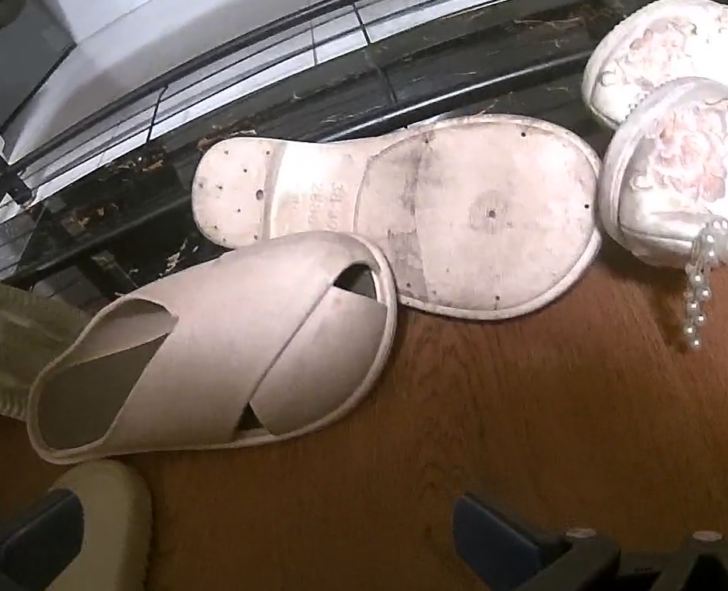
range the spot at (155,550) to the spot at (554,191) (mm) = 252
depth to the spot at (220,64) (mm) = 674
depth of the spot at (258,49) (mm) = 671
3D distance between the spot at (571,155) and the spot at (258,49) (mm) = 544
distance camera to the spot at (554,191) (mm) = 240
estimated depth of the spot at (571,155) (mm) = 235
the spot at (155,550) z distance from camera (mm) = 254
